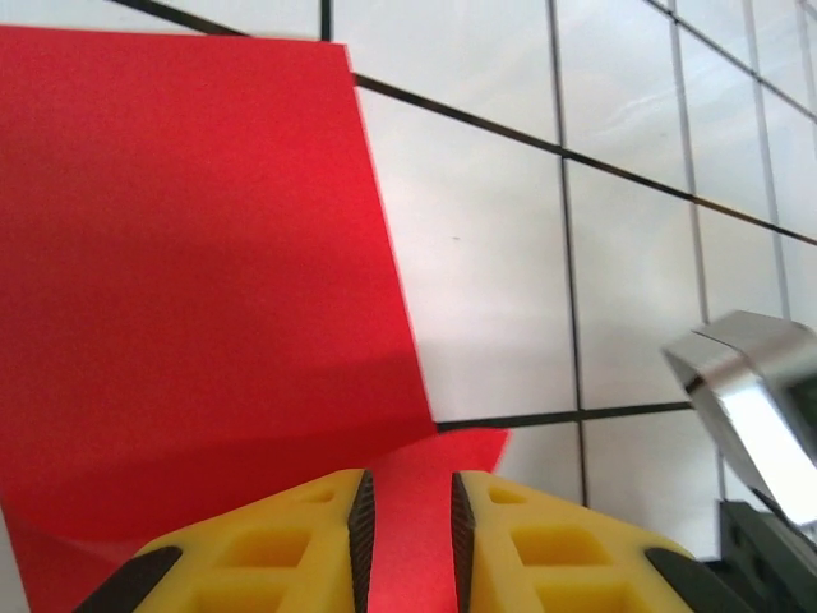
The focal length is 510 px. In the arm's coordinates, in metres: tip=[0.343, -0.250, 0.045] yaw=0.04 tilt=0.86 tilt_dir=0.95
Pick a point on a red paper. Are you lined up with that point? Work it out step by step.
Red paper: pixel (208, 354)
Spot straight below the gripper: (323, 471)
Gap right in the image ~ -0.029 m
Gap up in the image ~ 0.027 m
Image right, in the arm's axes = (cos(yaw), sin(yaw)) = (cos(0.04), sin(0.04)) = (0.999, 0.040)
Image up, in the arm's axes = (-sin(yaw), cos(yaw)) = (-0.040, 0.999)
Move = gap right * image right + gap up * image up = -0.029 * (0.999, 0.040) + 0.027 * (-0.040, 0.999) = (-0.030, 0.026) m
New position = tip + move = (0.343, -0.250) + (-0.030, 0.026) = (0.313, -0.224) m
Length of the move = sqrt((-0.030)**2 + 0.026**2) = 0.040 m
Lined up (within 0.02 m)? 0.040 >= 0.02, so no
